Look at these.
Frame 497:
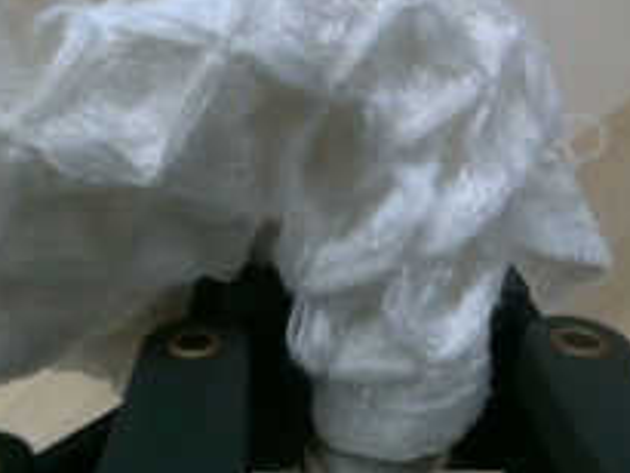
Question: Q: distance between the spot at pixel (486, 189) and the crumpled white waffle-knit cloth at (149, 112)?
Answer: Straight line: 3.5 centimetres.

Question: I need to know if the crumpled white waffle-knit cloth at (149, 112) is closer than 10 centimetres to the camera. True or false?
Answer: True

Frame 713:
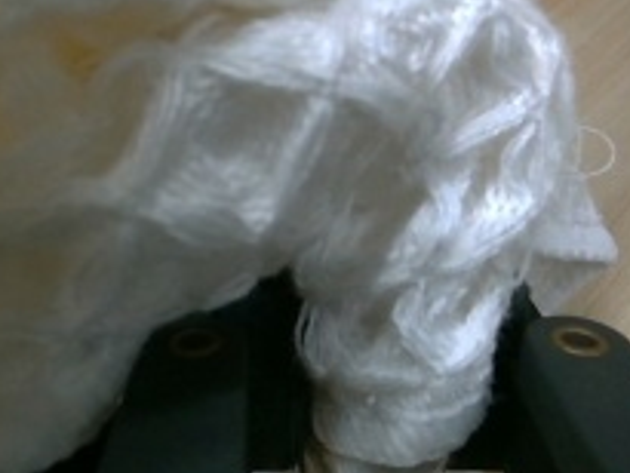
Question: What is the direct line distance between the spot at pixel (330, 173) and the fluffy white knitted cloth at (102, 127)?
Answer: Approximately 2.1 centimetres.

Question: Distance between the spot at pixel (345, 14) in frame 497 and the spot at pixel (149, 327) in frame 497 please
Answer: Approximately 4.4 centimetres.

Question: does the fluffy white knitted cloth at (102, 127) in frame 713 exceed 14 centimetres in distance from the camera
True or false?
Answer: False

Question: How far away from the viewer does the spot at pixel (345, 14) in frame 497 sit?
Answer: Depth: 6.3 centimetres.

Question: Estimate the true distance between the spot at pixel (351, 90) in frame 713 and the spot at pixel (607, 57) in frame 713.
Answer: Estimated: 11.3 centimetres.

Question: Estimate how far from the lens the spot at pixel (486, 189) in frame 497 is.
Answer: Looks like 7.1 centimetres.

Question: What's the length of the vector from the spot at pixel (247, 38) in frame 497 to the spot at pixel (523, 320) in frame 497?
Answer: It's about 4.8 centimetres.

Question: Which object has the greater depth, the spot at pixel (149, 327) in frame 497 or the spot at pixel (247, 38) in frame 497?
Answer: The spot at pixel (149, 327) in frame 497 is the more distant one.

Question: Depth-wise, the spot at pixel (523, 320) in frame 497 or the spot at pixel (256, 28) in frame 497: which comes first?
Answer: The spot at pixel (256, 28) in frame 497 is closer to the camera.

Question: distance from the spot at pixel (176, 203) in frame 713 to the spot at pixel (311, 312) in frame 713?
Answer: 2.1 centimetres or so.

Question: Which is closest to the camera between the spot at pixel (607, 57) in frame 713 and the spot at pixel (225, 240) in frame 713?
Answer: The closer one is the spot at pixel (225, 240) in frame 713.

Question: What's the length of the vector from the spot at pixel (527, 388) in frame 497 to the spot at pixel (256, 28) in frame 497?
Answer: About 4.6 centimetres.

